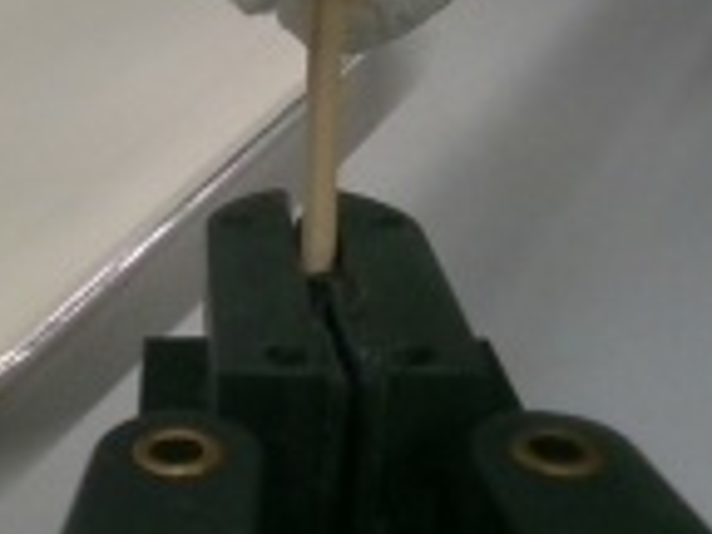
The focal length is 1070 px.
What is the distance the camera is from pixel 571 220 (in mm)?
200

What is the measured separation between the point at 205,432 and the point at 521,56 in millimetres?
170

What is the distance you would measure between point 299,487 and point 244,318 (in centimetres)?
1.4

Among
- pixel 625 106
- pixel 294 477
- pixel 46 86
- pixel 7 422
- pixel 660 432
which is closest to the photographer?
pixel 294 477

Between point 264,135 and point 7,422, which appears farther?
point 264,135

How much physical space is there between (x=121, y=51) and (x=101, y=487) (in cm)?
15.1

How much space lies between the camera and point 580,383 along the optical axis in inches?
7.00

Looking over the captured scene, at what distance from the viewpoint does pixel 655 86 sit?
22.9cm

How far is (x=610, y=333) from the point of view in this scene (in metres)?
0.185

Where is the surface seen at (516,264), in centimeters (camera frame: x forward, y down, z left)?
(19.1, -0.1, -2.7)

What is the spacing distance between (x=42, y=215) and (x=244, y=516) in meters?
0.123

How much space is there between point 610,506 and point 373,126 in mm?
145

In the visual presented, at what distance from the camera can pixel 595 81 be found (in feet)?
0.743

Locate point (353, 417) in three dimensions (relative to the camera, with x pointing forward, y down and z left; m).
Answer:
(0.083, 0.011, 0.000)

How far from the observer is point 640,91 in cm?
22.7

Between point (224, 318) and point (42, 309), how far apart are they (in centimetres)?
8.9

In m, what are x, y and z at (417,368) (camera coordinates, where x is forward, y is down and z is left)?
(0.080, 0.007, -0.004)

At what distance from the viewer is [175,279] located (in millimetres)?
175

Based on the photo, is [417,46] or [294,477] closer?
[294,477]

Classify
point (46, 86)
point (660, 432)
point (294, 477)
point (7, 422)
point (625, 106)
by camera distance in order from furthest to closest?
point (625, 106), point (46, 86), point (660, 432), point (7, 422), point (294, 477)

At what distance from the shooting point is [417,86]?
217mm

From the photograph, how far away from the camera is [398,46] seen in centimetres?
22.3

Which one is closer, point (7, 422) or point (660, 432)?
point (7, 422)
